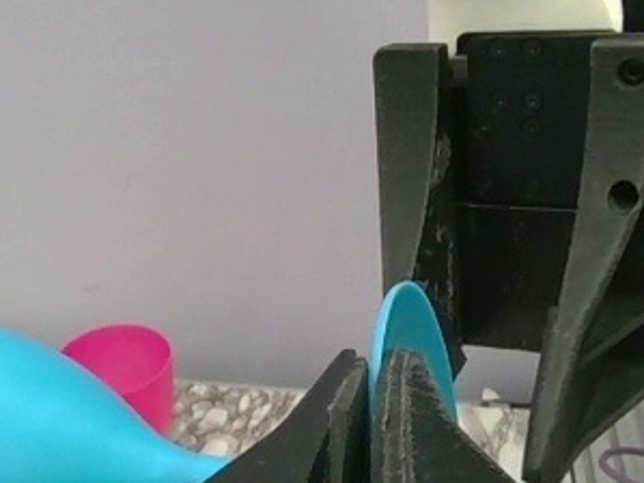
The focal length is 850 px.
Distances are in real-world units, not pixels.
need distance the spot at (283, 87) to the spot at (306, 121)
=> Roughly 36 mm in a straight line.
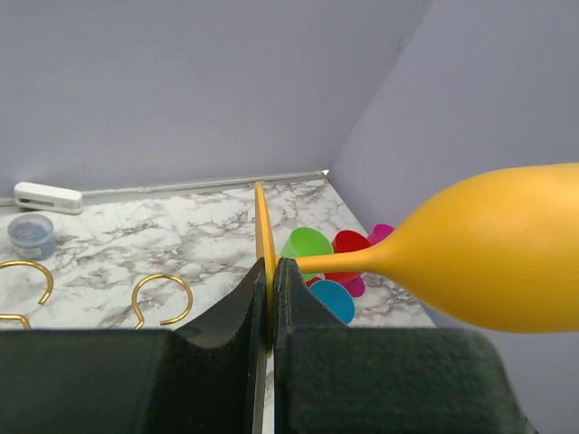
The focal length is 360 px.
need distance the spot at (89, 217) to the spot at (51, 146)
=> Roughly 139 mm in a straight line.
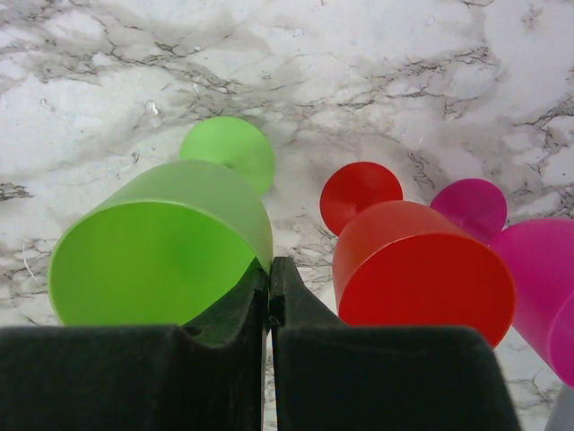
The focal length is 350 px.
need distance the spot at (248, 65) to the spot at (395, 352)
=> Roughly 283 mm in a straight line.
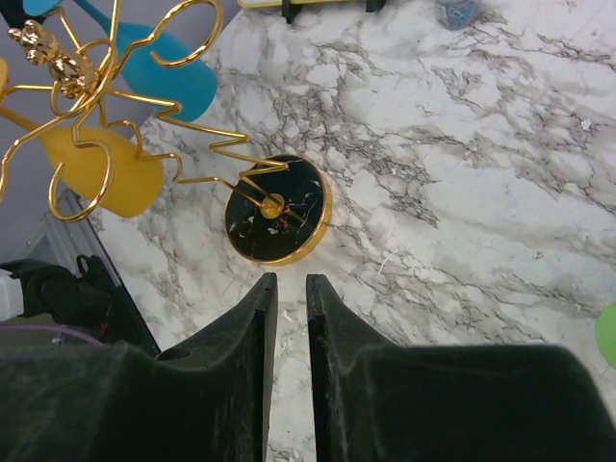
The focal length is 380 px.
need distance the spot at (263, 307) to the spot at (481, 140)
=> Roughly 412 mm in a straight line.
